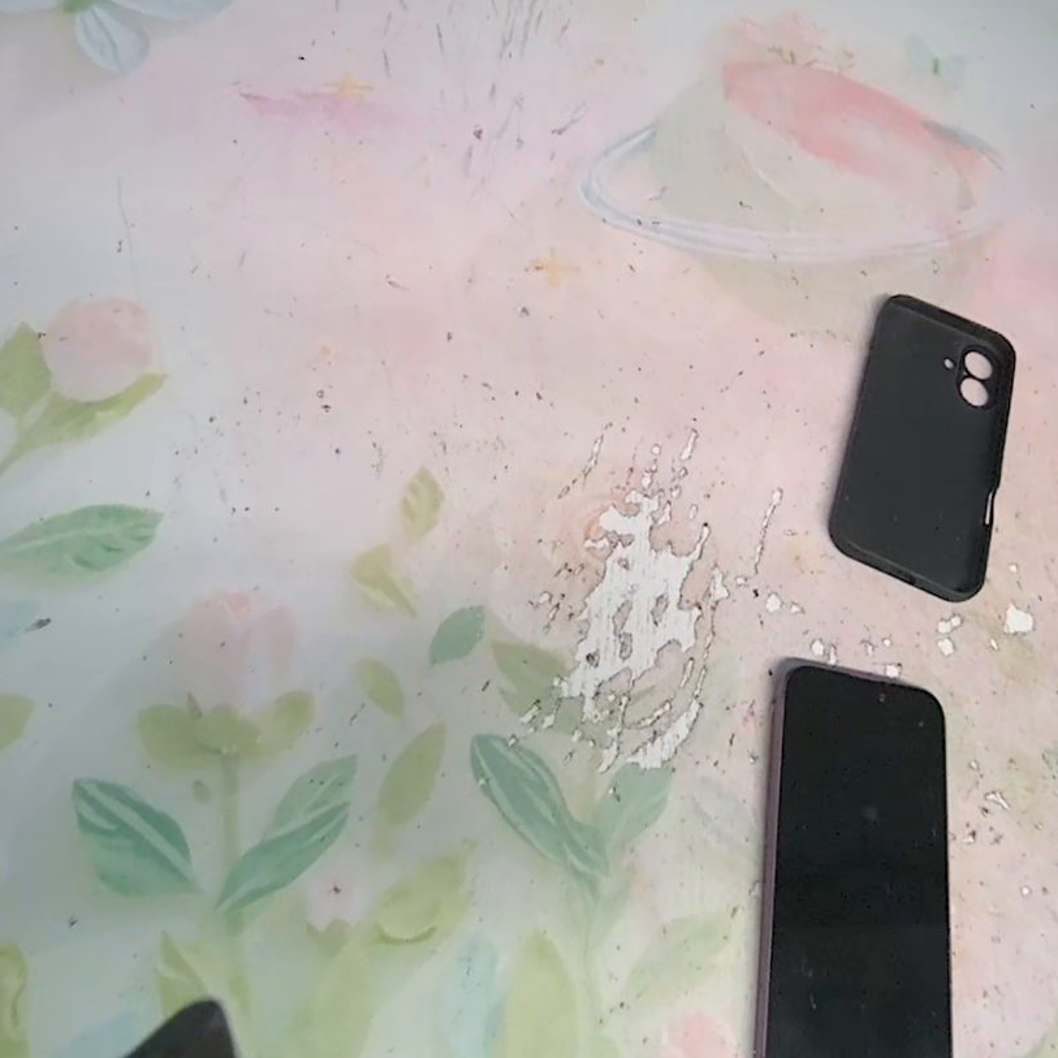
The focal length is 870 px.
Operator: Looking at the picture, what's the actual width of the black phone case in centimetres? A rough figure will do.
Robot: 8 centimetres
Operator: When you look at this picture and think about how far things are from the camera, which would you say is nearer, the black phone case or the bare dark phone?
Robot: the bare dark phone
